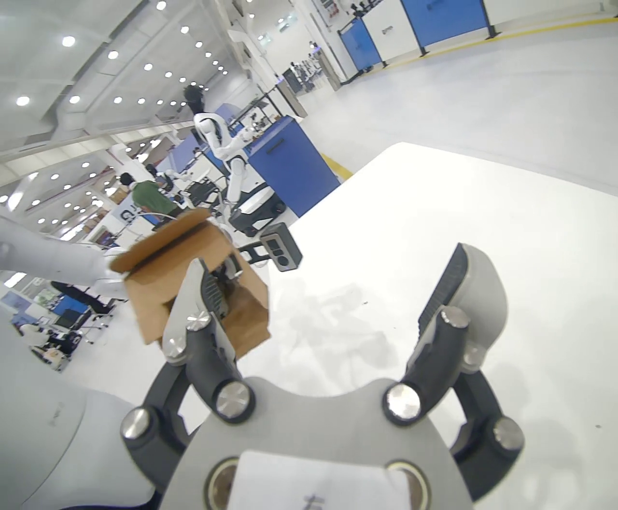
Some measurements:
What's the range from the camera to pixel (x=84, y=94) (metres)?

4.26 m

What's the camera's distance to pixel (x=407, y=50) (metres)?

3.98 m

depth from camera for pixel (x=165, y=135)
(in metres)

5.62 m

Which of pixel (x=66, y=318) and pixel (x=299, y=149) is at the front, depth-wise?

pixel (x=299, y=149)

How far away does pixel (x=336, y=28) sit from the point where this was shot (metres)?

4.93 m

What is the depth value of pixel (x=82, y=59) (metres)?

3.67 m

